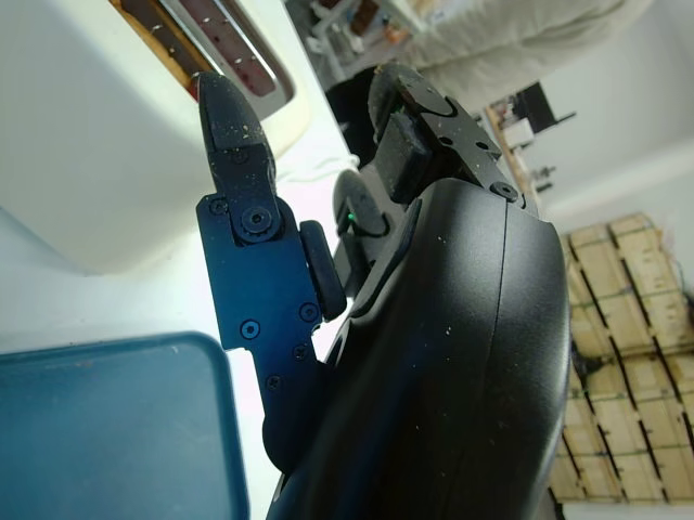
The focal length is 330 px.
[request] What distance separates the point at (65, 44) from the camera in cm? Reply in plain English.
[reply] Roughly 11.7 centimetres from the viewpoint.
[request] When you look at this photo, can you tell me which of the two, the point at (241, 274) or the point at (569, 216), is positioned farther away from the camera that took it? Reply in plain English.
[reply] The point at (569, 216) is deeper.
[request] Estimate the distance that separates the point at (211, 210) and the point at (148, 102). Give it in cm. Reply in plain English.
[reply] About 7.8 centimetres.
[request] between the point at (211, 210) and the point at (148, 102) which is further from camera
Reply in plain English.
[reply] The point at (148, 102), I'd say.
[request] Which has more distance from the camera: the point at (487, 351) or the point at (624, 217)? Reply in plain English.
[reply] The point at (624, 217), I'd say.
